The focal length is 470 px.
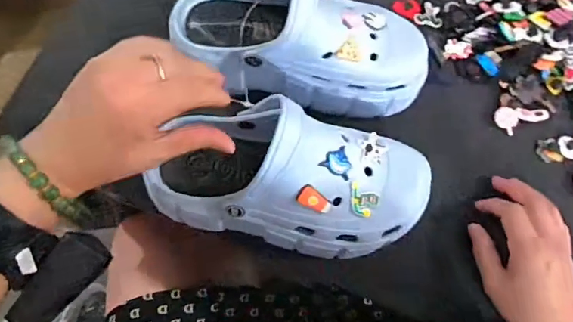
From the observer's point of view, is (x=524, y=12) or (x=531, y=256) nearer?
(x=531, y=256)

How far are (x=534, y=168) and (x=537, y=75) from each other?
0.325 feet

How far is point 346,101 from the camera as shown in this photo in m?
0.463

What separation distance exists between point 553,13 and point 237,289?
0.493 m

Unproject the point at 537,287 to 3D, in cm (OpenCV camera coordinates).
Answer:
(21.2, 10.8, 40.1)

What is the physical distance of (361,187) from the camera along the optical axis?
0.386 m

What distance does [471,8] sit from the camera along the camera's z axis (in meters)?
0.537

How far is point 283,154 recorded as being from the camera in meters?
0.356

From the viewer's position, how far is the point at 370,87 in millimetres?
445

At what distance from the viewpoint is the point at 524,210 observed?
0.425 meters

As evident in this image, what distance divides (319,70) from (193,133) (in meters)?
0.154

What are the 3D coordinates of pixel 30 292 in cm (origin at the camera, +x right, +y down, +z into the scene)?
(-16.6, 8.5, 29.7)

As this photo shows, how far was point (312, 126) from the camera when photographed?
14.81 inches

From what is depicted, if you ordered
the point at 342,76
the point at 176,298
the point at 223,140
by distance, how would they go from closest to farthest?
the point at 223,140, the point at 342,76, the point at 176,298

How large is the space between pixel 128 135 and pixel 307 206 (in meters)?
0.150

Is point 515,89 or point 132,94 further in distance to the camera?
point 515,89

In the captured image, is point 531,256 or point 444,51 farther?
point 444,51

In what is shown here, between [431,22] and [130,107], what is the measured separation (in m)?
0.370

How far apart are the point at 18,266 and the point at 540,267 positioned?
1.322 ft

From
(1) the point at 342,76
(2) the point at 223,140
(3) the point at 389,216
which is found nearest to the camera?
(2) the point at 223,140

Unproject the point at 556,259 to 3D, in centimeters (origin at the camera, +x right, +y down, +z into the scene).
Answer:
(22.9, 8.4, 40.1)

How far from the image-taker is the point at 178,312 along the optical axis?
0.593 m

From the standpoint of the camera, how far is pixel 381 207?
390 mm
